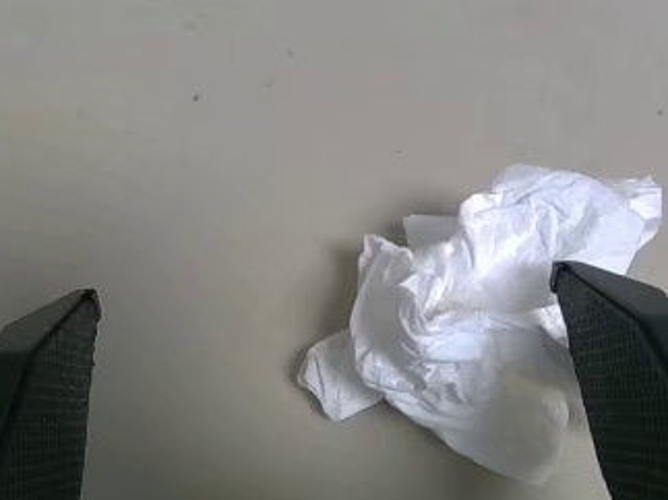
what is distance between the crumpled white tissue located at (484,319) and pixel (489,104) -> 0.058 m
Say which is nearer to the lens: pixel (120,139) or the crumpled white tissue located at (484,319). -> The crumpled white tissue located at (484,319)
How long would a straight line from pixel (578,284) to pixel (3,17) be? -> 0.135 m
